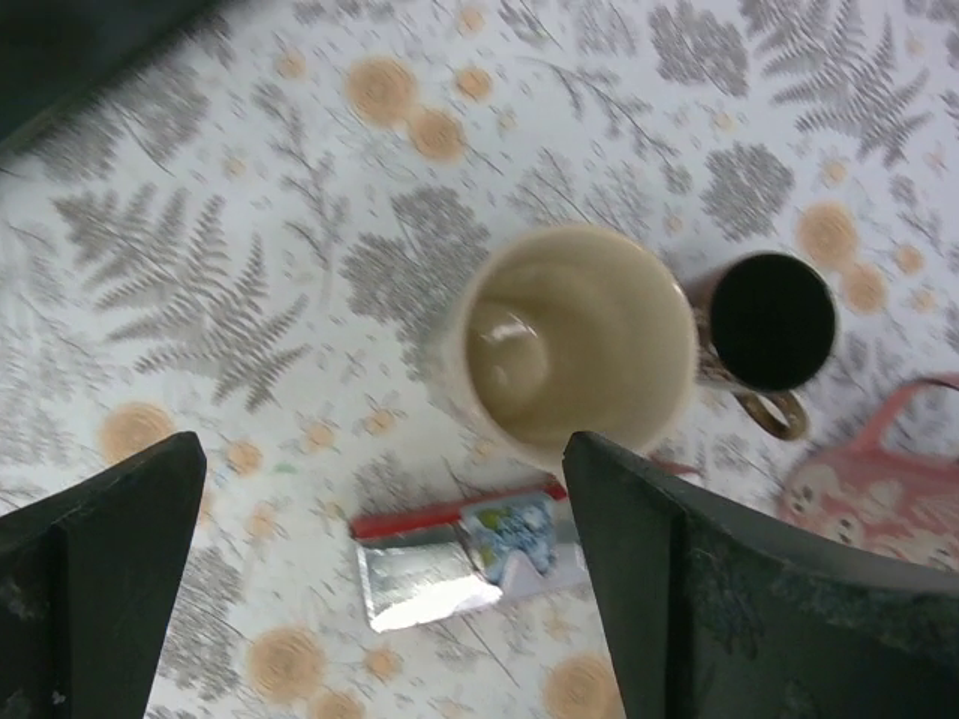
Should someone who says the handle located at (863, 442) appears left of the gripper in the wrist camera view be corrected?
yes
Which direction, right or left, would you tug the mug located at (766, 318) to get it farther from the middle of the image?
right
